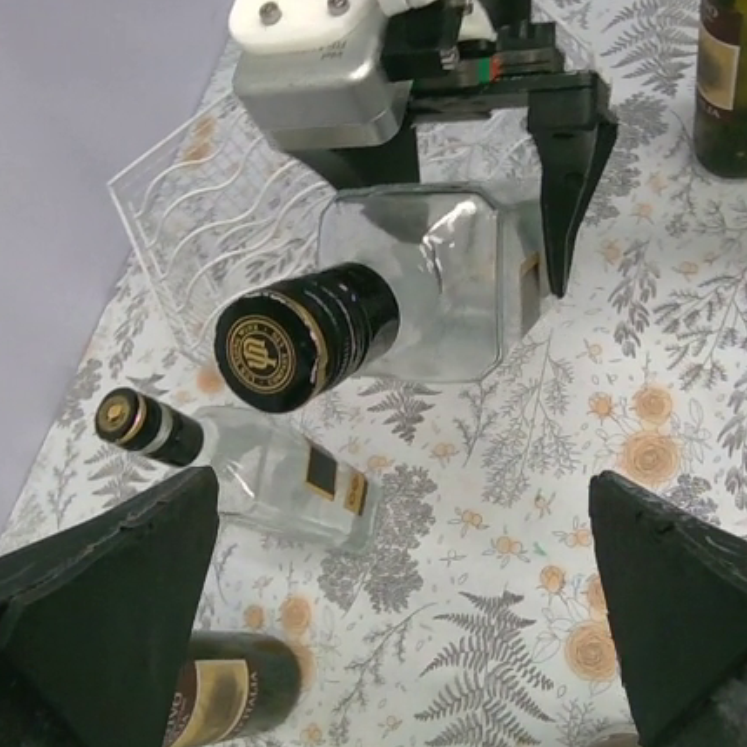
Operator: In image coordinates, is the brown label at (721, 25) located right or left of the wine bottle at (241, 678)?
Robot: Right.
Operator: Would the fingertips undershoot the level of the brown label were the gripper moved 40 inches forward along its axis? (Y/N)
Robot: N.
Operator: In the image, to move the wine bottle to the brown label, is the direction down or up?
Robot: Up.
